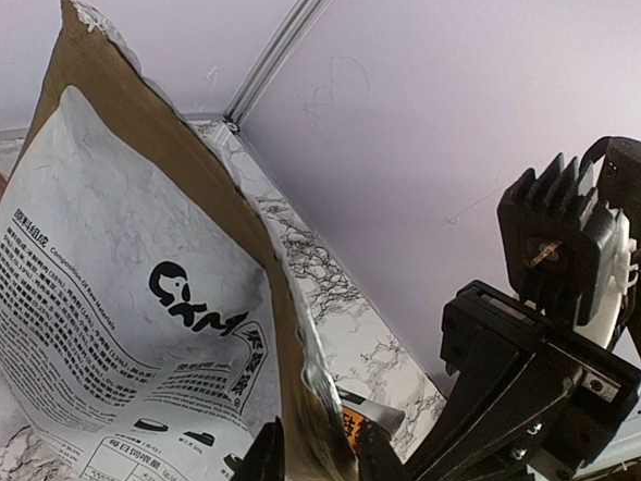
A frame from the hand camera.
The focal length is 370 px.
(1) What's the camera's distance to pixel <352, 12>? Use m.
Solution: 0.558 metres or so.
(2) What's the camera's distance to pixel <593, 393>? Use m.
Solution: 0.112 metres or so.
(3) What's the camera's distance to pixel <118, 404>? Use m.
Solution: 0.138 metres or so.
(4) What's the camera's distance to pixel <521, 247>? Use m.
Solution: 0.103 metres or so.
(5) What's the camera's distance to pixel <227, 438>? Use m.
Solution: 0.166 metres or so.
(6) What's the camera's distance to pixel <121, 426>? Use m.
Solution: 0.148 metres or so.
